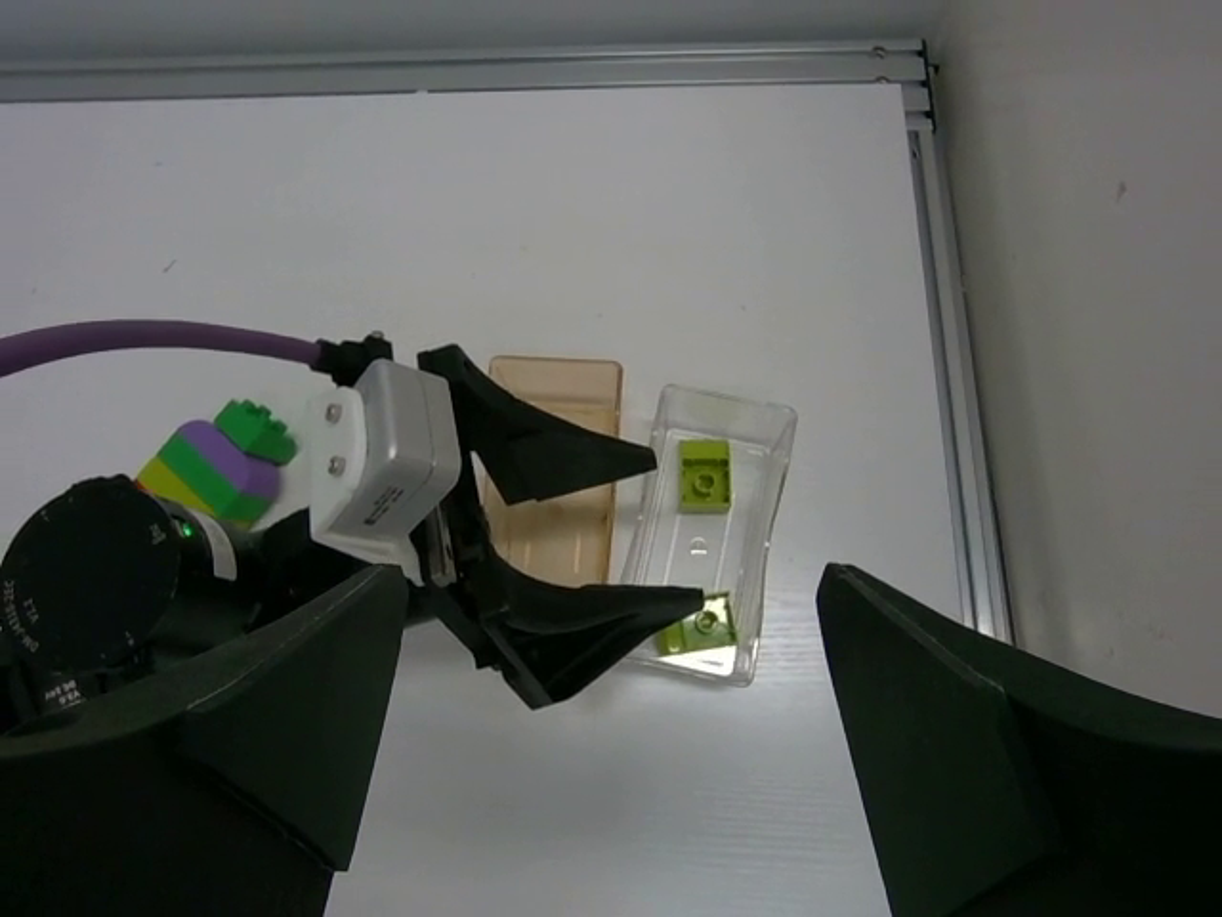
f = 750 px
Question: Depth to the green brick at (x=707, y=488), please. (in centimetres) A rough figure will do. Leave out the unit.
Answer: 47

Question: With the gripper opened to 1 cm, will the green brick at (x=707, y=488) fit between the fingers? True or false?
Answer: false

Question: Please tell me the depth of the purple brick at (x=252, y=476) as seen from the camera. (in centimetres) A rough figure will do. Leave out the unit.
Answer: 47

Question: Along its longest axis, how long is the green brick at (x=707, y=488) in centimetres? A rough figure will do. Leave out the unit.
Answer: 4

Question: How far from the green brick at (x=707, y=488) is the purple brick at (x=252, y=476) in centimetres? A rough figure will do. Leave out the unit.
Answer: 28

